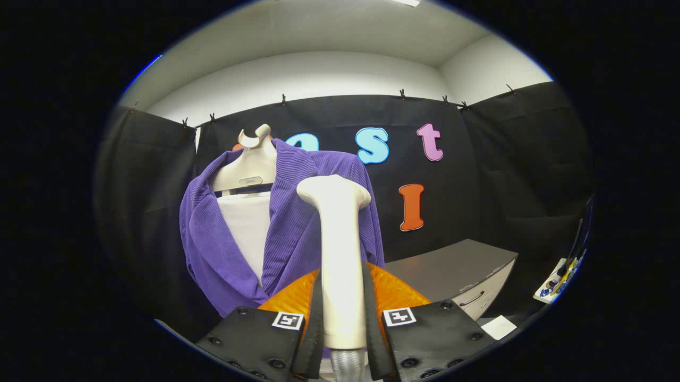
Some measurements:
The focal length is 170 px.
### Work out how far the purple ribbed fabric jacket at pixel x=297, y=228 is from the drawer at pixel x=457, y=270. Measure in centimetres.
52.8cm

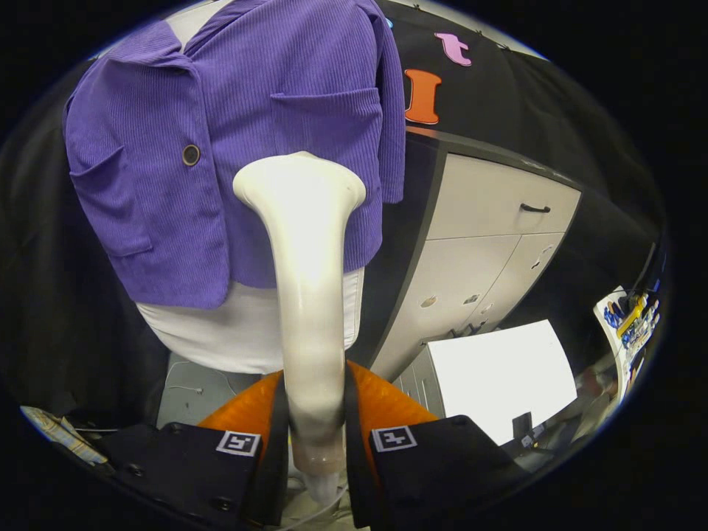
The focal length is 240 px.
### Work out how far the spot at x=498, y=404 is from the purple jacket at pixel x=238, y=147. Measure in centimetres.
80.2cm

